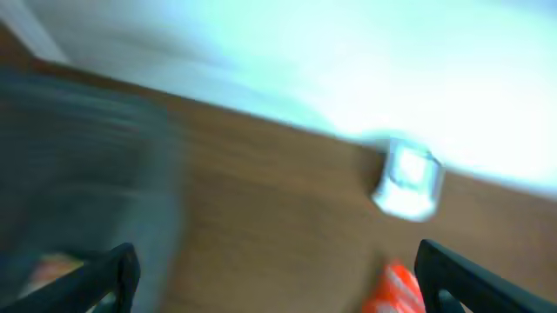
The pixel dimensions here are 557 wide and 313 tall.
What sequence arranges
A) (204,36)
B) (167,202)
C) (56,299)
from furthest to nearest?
(167,202), (204,36), (56,299)

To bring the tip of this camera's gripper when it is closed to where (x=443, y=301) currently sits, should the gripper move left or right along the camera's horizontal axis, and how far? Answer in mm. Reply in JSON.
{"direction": "right", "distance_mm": 50}

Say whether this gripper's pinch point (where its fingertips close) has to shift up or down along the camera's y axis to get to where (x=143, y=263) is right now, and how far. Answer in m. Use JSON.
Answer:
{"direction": "down", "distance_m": 0.138}

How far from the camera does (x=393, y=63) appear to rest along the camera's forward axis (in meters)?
0.443

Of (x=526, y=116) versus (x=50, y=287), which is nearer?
(x=50, y=287)

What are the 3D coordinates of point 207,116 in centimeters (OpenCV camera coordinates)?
(-15.6, -8.8, 61.8)

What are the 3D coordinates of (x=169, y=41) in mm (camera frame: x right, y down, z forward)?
(-194, -205, 497)

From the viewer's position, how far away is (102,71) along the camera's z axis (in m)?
0.619

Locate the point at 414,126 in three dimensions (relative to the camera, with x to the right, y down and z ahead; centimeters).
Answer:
(27.4, -6.2, 56.8)

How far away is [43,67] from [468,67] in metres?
0.838

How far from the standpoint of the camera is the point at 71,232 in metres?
0.460

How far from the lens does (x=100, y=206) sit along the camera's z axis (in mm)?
481

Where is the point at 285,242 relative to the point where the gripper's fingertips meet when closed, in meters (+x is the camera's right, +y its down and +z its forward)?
(0.012, 0.124, 0.428)

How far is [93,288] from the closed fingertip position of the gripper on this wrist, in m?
0.052

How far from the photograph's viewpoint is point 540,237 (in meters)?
0.582

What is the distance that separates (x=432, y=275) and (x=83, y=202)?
554mm

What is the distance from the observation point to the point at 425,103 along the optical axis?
1.656 feet

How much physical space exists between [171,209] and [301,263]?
259mm

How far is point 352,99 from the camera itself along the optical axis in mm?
535

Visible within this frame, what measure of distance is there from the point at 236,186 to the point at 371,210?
274 mm

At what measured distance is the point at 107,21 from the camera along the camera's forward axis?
483mm

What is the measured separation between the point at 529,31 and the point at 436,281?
431mm

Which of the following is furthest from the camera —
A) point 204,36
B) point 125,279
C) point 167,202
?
point 167,202

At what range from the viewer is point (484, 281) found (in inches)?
2.60

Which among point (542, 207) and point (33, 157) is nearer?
point (33, 157)

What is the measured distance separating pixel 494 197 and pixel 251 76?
582 mm

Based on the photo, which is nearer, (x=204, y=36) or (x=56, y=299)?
(x=56, y=299)
